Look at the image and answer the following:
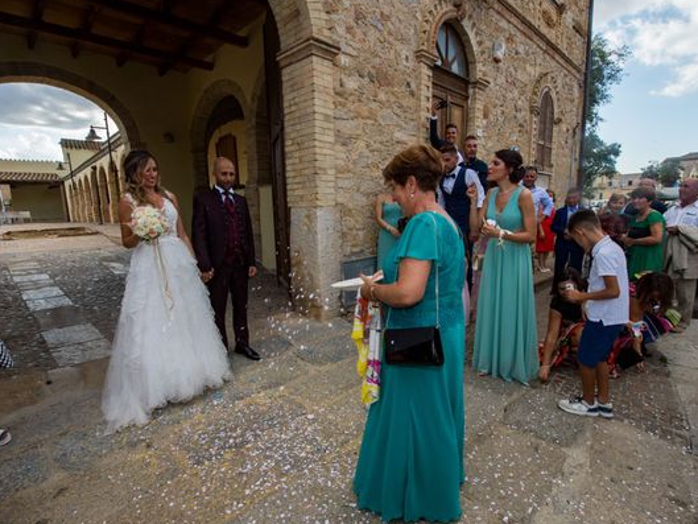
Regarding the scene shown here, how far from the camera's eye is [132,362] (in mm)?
2867

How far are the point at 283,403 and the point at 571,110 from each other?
13393 mm

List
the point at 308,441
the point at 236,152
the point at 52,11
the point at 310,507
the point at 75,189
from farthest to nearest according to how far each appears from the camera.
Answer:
the point at 75,189, the point at 236,152, the point at 52,11, the point at 308,441, the point at 310,507

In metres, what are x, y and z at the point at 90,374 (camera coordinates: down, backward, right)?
(1.06, -3.51, -2.42)

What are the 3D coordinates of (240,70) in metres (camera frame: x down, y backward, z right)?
(-4.03, -8.19, -2.29)

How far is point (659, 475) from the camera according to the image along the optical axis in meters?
2.19

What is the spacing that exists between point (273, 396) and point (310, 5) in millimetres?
4219

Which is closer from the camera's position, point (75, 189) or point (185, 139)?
point (185, 139)

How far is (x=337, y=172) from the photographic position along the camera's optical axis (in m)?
4.83

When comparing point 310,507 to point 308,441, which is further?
point 308,441

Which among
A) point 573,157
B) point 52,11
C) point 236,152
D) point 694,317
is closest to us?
point 694,317

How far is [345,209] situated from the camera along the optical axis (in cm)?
501

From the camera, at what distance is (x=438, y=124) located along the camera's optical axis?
697 cm

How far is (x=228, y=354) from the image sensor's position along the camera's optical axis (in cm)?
402

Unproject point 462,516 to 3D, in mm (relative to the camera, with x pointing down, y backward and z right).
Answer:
(1321, -1897, 586)

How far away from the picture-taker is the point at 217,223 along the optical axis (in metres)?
3.65

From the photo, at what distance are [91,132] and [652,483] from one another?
24.7 metres

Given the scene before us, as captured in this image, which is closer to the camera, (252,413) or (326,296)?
(252,413)

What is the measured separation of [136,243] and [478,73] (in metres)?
7.01

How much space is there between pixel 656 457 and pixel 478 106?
6.83 meters

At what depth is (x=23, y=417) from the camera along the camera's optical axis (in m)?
2.84

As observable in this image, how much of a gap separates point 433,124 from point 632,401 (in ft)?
13.0

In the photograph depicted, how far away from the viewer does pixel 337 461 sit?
2334mm
